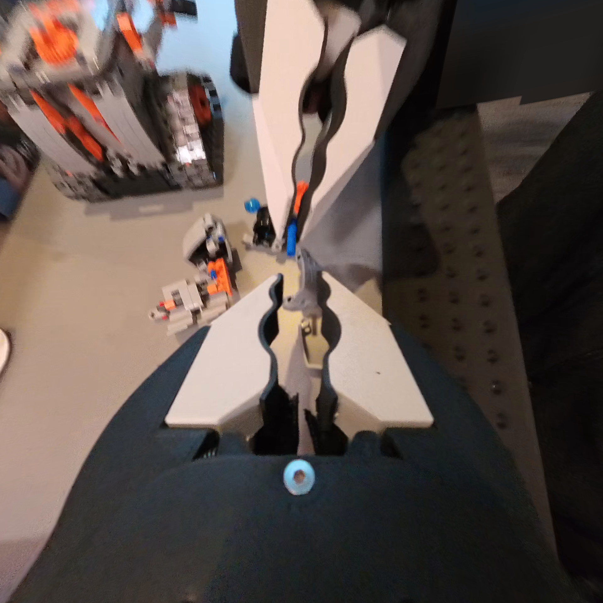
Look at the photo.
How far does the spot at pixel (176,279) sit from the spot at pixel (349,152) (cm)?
Around 19.5 cm, point to point.
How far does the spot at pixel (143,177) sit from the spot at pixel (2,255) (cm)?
Around 18.0 cm, point to point.
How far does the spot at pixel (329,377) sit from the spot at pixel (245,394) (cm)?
Around 2.4 cm, point to point.
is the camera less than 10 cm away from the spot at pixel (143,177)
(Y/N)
N.
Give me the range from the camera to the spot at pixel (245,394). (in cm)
I'd estimate 6.9 cm.
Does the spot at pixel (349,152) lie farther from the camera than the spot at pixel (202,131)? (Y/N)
N.
